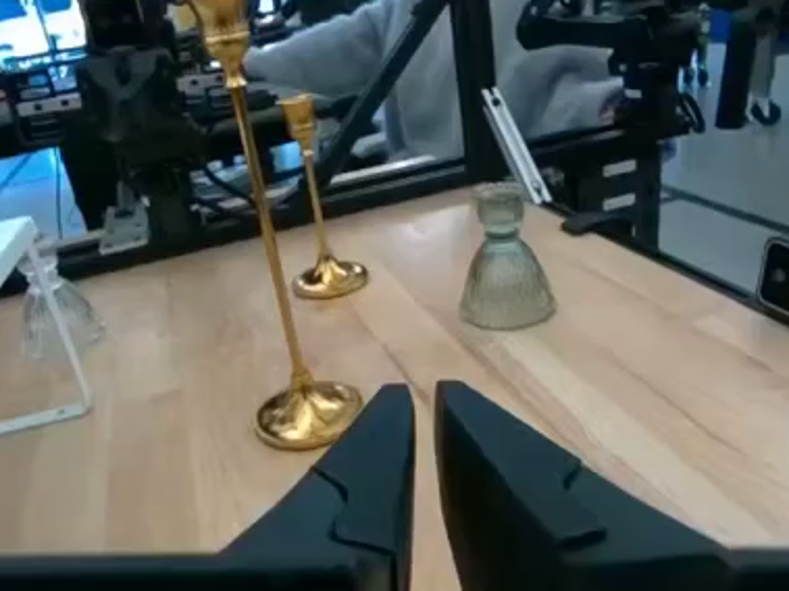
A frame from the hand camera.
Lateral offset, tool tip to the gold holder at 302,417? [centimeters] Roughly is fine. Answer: 4 left
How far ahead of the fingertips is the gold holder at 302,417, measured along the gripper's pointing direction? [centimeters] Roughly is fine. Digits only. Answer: 25
